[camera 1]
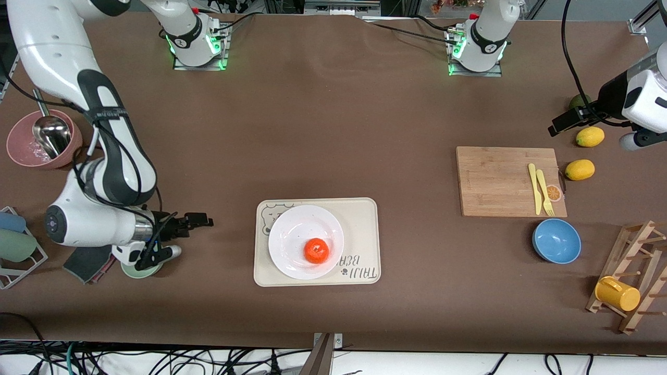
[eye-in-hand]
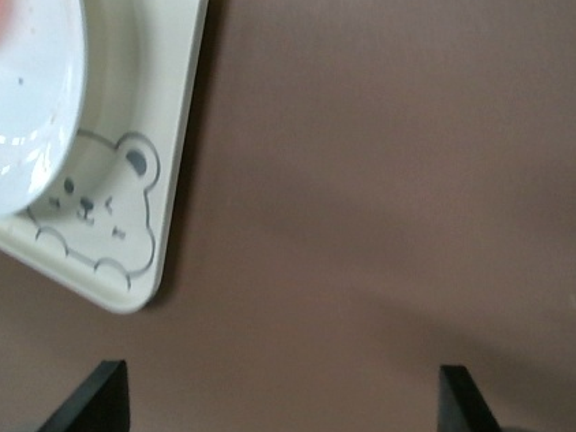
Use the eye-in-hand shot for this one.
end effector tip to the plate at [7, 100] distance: 30 cm
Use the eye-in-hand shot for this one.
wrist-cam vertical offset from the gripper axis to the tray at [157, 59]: Up by 11 cm
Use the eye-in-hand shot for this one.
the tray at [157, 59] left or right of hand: Left
